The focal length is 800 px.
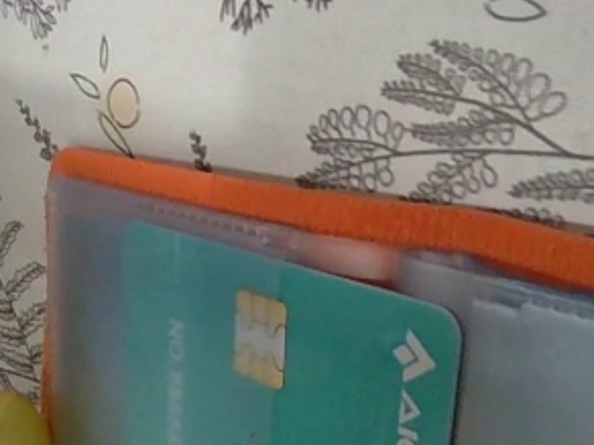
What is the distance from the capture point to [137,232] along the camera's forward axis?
11.6 centimetres

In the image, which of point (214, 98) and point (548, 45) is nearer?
point (548, 45)

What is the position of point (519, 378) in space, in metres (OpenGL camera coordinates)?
(0.023, -0.016, -0.080)

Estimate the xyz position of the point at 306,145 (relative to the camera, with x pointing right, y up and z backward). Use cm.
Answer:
(0.1, 0.9, -9.9)

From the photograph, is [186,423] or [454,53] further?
[186,423]

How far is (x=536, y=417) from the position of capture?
0.261 feet

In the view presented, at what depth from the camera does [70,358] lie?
0.431 feet

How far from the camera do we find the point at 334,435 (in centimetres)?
9.6

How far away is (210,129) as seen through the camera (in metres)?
0.109

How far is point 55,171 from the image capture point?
130mm

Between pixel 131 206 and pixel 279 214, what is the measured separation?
0.028m

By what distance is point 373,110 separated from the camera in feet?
0.302

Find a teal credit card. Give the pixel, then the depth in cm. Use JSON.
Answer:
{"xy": [306, 393], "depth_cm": 9.8}

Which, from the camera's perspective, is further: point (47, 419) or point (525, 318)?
point (47, 419)

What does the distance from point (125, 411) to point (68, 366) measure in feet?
0.051

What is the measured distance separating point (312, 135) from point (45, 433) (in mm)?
73

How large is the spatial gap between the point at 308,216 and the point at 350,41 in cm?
2.1

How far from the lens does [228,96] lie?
106 mm
